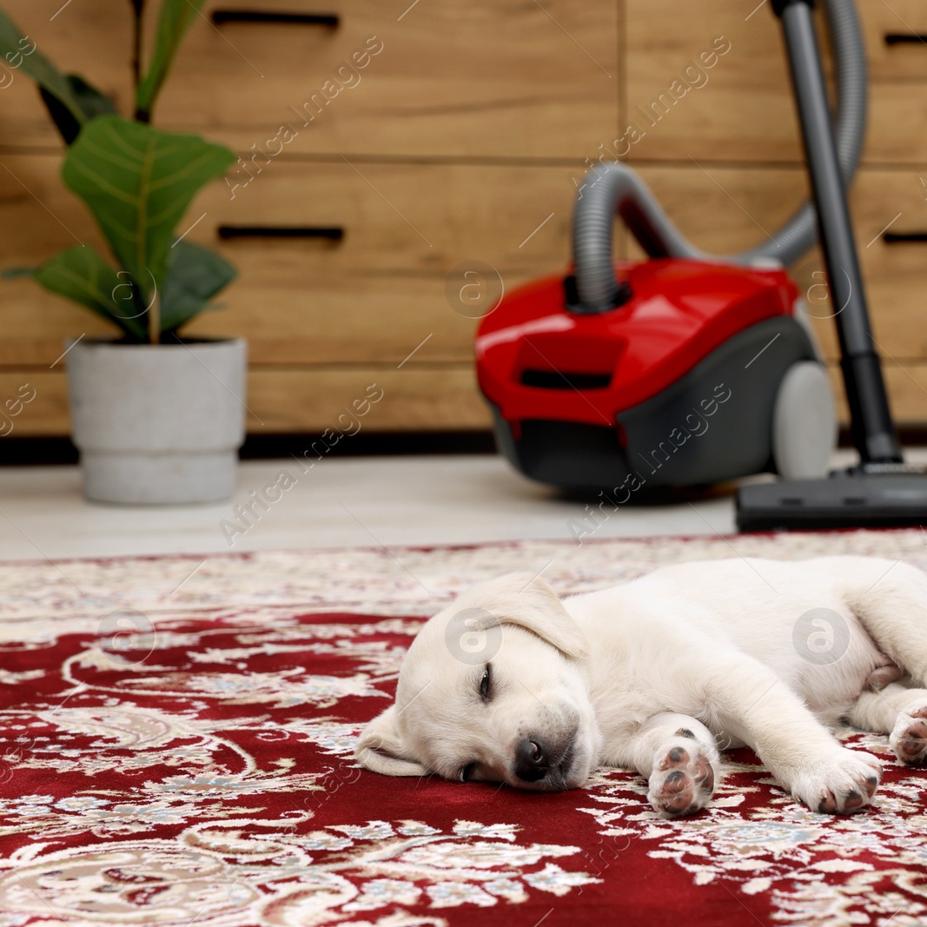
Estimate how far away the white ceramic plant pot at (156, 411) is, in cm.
245.5
